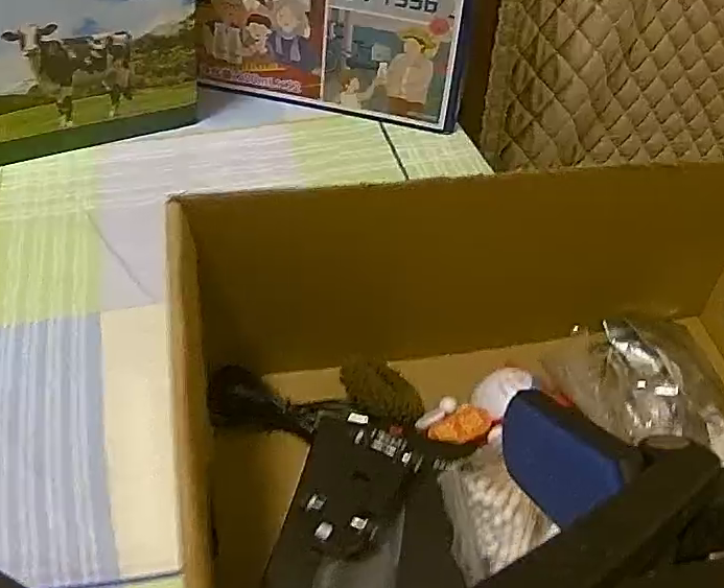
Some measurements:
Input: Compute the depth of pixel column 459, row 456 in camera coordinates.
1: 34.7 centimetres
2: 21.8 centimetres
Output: 1
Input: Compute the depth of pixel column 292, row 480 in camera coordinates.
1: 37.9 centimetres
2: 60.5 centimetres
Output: 1
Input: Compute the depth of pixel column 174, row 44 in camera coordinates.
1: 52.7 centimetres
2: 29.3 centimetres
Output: 1
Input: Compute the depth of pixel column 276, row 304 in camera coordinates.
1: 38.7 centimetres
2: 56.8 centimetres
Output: 1
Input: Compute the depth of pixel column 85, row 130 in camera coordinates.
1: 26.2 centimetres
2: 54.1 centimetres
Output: 2
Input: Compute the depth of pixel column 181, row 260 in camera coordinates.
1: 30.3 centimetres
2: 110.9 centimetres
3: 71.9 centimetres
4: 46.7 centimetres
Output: 1
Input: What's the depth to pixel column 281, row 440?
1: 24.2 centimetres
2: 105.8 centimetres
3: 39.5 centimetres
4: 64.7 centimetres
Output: 3
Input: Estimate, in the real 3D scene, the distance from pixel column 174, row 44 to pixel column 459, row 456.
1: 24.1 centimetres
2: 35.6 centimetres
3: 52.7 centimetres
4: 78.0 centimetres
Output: 2
